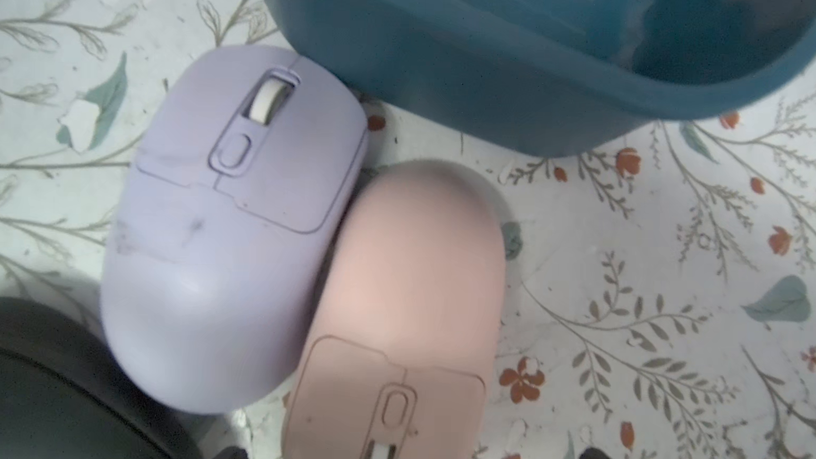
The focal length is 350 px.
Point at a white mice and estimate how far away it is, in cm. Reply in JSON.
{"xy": [247, 161], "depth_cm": 9.7}
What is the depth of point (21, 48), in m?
0.118
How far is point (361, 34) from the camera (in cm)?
9.7
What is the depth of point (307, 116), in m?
0.108
